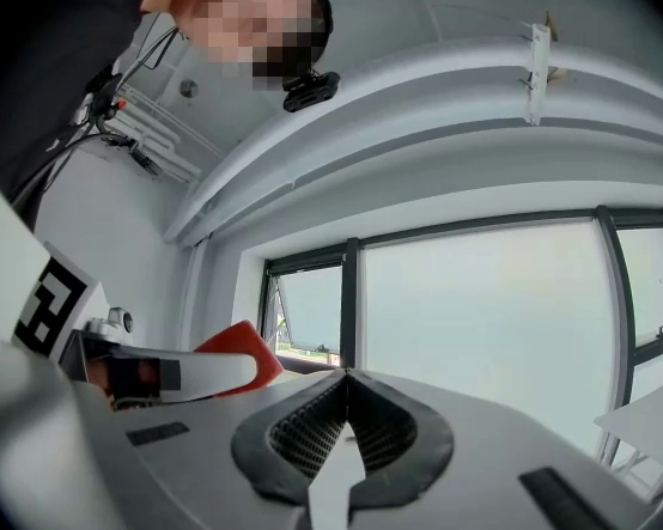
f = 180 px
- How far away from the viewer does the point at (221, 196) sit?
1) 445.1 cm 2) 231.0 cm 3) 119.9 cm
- 3
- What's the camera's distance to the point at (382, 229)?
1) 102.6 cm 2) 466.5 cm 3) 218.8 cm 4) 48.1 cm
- 1
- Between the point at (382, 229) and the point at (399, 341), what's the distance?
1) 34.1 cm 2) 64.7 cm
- 2
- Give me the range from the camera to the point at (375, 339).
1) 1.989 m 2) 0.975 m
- 2
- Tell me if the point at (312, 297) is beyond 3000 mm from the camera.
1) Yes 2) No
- 2
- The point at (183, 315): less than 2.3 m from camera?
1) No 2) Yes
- 2
